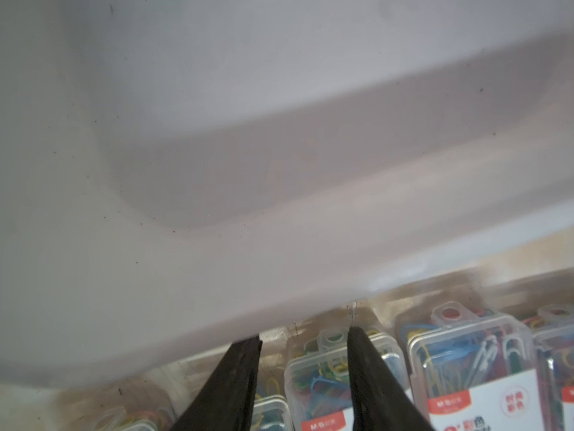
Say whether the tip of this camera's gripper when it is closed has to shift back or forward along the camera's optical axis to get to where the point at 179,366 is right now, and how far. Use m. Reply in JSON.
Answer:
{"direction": "forward", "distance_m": 0.024}

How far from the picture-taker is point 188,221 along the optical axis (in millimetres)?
111

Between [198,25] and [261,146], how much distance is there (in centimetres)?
5.2

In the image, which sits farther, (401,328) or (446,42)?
(401,328)

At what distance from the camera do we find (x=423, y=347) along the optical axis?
103 millimetres

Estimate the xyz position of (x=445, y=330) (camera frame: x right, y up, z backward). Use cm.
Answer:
(7.1, -4.8, -10.6)

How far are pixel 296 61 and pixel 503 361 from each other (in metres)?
0.145

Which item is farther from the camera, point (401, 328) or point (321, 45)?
point (401, 328)

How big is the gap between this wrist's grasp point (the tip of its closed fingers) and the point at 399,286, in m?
0.056

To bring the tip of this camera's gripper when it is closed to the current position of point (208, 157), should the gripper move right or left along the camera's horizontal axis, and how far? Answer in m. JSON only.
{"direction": "left", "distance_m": 0.038}

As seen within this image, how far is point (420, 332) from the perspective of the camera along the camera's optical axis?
110 millimetres

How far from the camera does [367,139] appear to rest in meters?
0.104

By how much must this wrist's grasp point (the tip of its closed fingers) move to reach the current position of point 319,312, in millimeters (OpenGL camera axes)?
(12, 4, -21)

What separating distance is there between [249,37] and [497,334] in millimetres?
157

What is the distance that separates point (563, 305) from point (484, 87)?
107mm

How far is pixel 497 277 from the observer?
0.116 metres

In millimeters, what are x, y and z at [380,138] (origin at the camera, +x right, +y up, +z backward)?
(42, 32, -104)

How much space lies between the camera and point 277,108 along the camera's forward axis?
0.102 meters

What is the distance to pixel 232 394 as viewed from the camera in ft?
0.245

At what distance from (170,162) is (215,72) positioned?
0.133 feet

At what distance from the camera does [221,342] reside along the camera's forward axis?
4.61 inches

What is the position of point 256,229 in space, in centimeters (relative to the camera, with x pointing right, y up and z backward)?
(-1.4, -0.6, -11.2)

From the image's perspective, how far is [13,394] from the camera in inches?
4.80

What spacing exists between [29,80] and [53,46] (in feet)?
0.055
